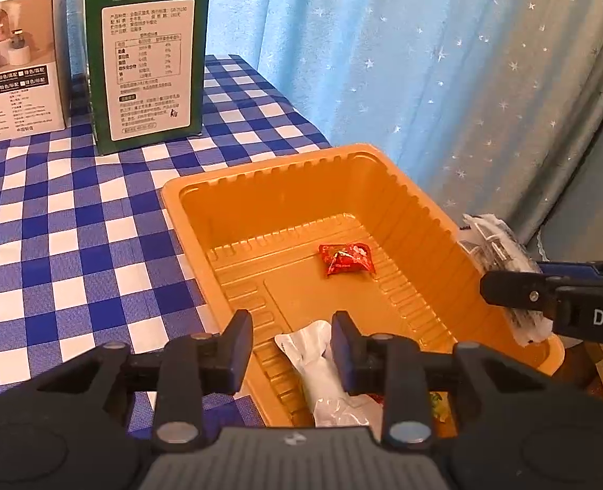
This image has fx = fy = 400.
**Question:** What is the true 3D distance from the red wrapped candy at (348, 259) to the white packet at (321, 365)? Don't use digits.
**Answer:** one hundred eleven millimetres

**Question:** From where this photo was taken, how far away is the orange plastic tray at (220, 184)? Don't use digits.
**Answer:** three hundred eleven millimetres

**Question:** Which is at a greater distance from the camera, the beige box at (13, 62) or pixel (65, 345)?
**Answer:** the beige box at (13, 62)

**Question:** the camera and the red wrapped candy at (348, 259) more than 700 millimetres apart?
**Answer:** nope

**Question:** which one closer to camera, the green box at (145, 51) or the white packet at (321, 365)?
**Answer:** the white packet

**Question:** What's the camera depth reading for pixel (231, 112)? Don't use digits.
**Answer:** four hundred ninety-seven millimetres

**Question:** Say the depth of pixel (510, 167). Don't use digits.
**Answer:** one thousand twenty-five millimetres

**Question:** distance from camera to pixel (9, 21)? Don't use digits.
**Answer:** two hundred ninety-one millimetres

